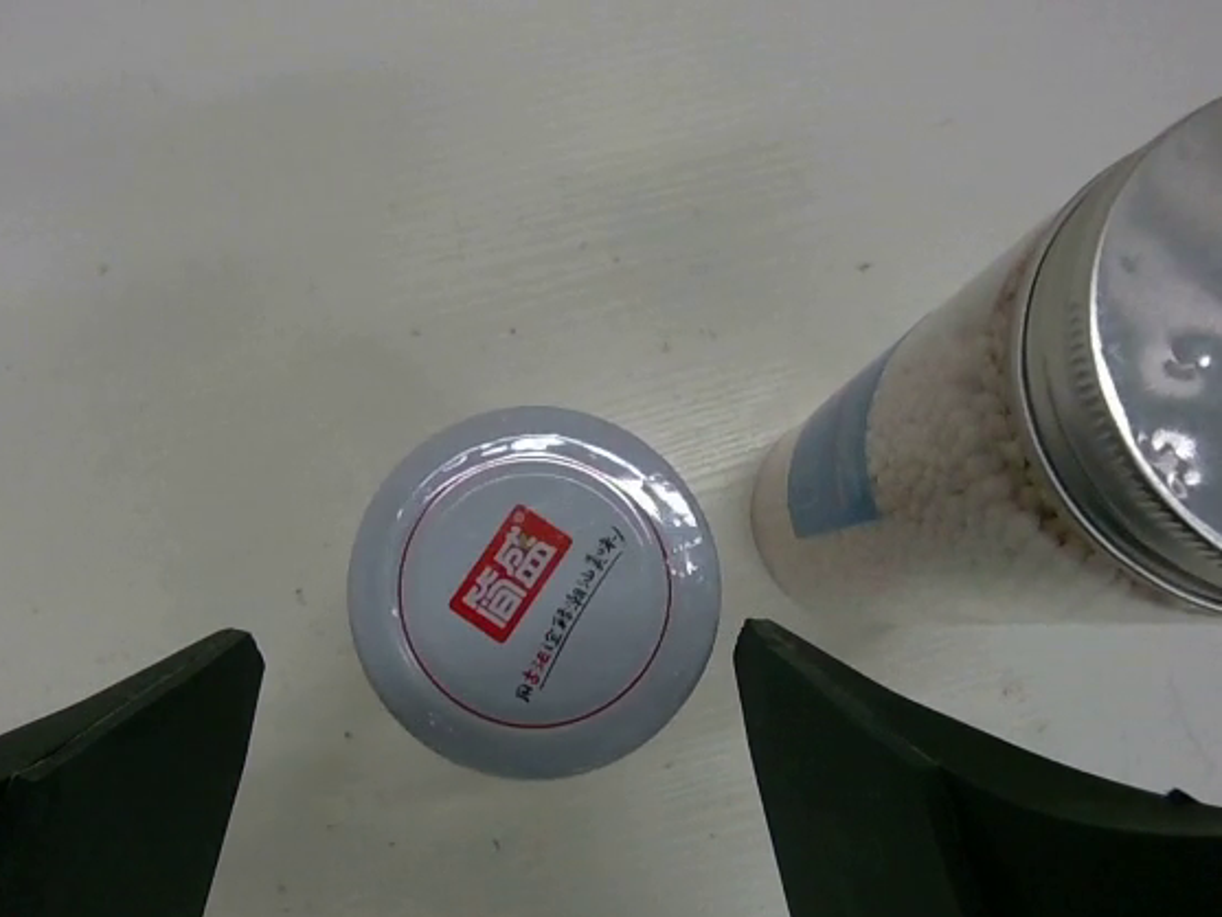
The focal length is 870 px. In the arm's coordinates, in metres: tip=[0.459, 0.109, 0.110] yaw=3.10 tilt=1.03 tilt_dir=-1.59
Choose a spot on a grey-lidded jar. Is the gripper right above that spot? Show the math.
Grey-lidded jar: at (1019, 466)
Where the gripper would land: (494, 645)
Error right in the image ≈ 0.068 m
Error up in the image ≈ 0.020 m
Image right, in the arm's axes = (cos(yaw), sin(yaw)) = (cos(3.10), sin(3.10)) = (-0.999, 0.042)
Image up, in the arm's axes = (-sin(yaw), cos(yaw)) = (-0.042, -0.999)
Move = error right × image right + error up × image up = 0.068 × (-0.999, 0.042) + 0.020 × (-0.042, -0.999) = (-0.069, -0.017) m
New position = tip + move = (0.459, 0.109) + (-0.069, -0.017) = (0.390, 0.092) m
Length of the move = √((-0.069)² + (-0.017)²) = 0.071 m
Lined up (within 0.02 m)? 0.071 ≥ 0.02, so no
